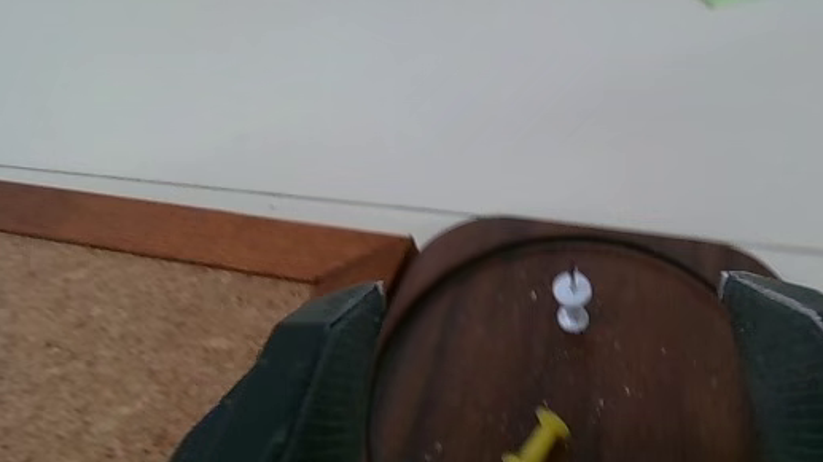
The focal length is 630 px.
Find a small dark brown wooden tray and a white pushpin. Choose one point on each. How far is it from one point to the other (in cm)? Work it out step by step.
Small dark brown wooden tray: pixel (648, 391), depth ≈ 14.4 cm
White pushpin: pixel (573, 292), depth ≈ 16.1 cm
Offset across the image ≈ 2.6 cm
Depth offset = 16.1 - 14.4 = 1.7 cm
Distance = sqrt(offset across the image^2 + depth offset^2) = sqrt(2.6^2 + 1.7^2) = 3.1 cm
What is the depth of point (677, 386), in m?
0.14
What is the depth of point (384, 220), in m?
0.20
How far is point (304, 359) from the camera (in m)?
0.07
